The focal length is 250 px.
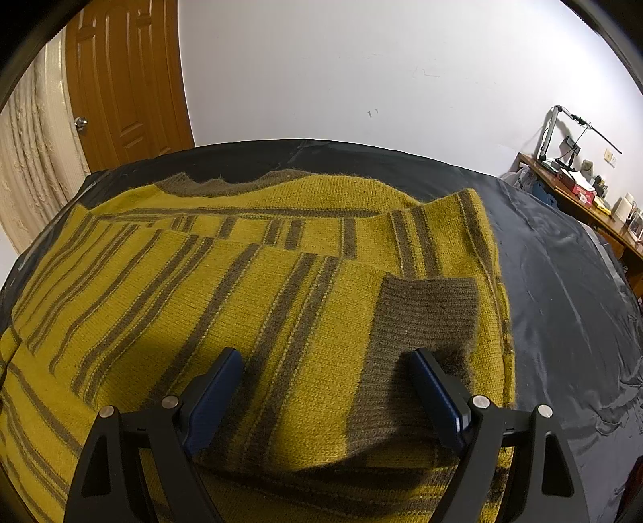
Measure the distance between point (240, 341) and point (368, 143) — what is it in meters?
1.447

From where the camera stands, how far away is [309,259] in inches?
6.35

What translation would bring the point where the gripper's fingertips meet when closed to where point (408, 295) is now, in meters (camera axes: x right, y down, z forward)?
(0.045, -0.029, 0.007)

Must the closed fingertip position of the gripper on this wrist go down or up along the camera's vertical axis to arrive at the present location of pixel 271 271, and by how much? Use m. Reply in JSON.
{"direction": "up", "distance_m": 0.043}

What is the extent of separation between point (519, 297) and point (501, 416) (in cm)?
15.6

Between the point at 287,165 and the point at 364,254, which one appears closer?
the point at 364,254

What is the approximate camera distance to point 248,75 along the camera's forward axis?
102.0 centimetres

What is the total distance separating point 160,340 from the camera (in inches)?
4.63

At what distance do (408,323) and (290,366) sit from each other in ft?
0.208

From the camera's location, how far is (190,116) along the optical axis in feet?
4.053

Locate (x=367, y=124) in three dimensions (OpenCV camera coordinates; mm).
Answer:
(230, -878, 1185)

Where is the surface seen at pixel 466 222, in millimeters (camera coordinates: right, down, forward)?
(100, -42, 153)

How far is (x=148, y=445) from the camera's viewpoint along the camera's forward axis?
5.4 cm

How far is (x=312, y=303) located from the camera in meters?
0.137

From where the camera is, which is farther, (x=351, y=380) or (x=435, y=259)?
(x=435, y=259)

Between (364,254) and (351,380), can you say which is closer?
(351,380)

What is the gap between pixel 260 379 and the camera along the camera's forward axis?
0.108 m

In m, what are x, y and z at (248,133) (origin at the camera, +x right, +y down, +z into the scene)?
(-0.491, -0.935, 1.320)

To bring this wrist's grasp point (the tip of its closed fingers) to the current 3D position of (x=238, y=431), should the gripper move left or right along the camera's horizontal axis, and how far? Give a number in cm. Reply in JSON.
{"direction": "left", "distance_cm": 3.9}

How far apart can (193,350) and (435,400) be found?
0.384 feet

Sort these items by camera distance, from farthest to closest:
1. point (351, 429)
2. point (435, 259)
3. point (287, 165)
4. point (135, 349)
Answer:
point (287, 165)
point (435, 259)
point (135, 349)
point (351, 429)

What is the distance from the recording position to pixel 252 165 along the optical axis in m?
0.316

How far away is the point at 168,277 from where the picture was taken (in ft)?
0.495

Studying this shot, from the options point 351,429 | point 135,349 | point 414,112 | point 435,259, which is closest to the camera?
point 351,429

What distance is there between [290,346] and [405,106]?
1.422 meters

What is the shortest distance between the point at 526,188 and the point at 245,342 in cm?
159.8

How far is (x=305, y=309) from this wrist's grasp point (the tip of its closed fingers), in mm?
25
